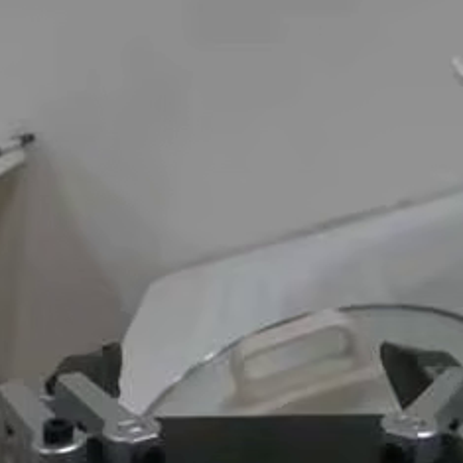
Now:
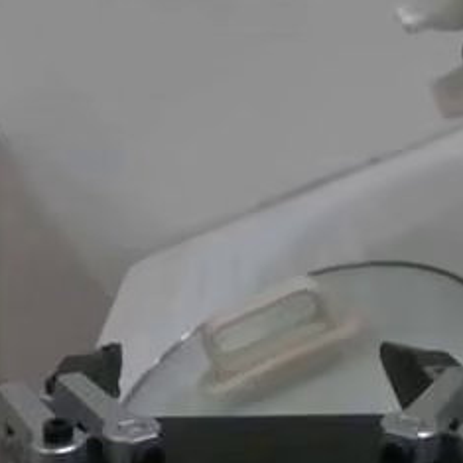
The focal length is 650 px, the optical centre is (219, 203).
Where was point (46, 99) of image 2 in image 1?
[88, 109]
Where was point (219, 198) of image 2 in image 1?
[247, 223]
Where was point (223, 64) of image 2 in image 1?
[266, 92]
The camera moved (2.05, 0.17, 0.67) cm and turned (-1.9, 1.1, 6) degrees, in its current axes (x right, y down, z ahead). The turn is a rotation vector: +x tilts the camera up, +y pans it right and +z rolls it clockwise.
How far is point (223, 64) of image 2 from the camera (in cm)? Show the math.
Match in image 1: (266, 92)
Lens distortion: small
Corrected for the turn = (266, 92) rotated by (1.9, -1.1, -6) degrees = (241, 66)
Disparity in x = 241 - 223 = 18 px
Pixels from centre = 241 - 219 = 22 px
Depth = (focal length · move right - pixels from centre · move ahead) / disparity = (650 · 2.05 - 22 · 0.67) / 18 = (1332.5 - 14.74) / 18 = 1317.76 / 18 = 73.2 cm
